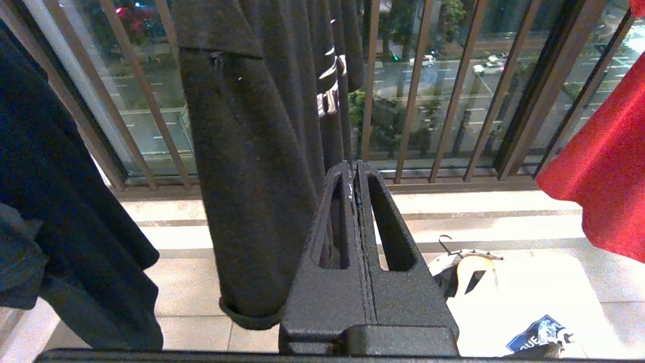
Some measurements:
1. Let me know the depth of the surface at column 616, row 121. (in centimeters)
52.7 cm.
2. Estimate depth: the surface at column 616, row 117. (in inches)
20.6 in.
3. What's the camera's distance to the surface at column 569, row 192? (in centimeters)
63.2 cm.
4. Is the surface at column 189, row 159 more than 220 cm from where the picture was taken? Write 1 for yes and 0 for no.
0
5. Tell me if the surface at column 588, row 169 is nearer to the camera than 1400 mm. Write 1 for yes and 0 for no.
1
